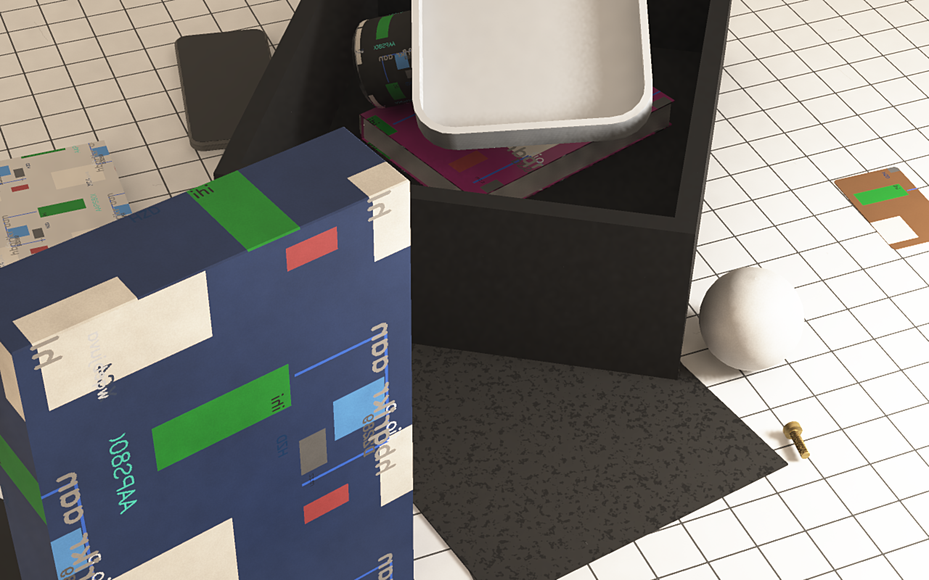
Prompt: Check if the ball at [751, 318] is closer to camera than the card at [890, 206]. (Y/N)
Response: Y

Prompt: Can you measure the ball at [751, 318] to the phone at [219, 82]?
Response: Approximately 0.50 meters

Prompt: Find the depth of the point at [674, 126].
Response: Approximately 1.35 meters

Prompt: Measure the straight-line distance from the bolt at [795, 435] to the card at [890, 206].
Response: Approximately 0.26 meters

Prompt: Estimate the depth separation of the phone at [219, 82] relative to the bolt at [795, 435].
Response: Approximately 0.29 meters

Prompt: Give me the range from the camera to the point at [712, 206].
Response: Approximately 1.28 meters

